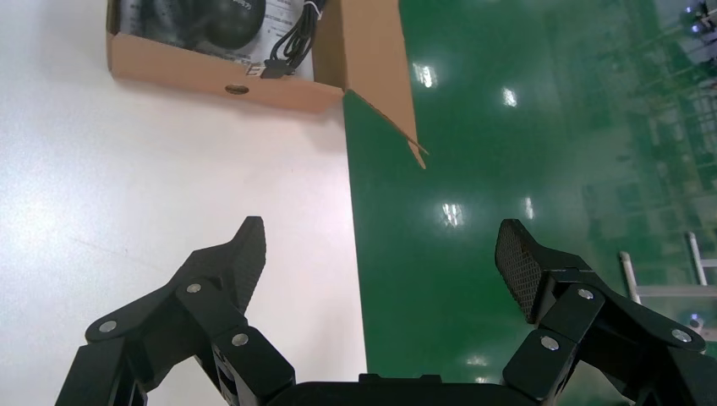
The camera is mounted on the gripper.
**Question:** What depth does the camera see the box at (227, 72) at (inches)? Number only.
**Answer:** 10.5

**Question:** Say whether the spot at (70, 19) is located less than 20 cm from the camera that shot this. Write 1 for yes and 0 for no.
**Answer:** 0

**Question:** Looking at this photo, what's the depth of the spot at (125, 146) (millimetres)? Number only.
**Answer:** 268

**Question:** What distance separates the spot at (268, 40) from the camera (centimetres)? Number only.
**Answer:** 33.5

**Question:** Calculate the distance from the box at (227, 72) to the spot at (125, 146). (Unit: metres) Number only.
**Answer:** 0.093

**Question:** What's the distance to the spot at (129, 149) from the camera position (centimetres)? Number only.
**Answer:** 26.9

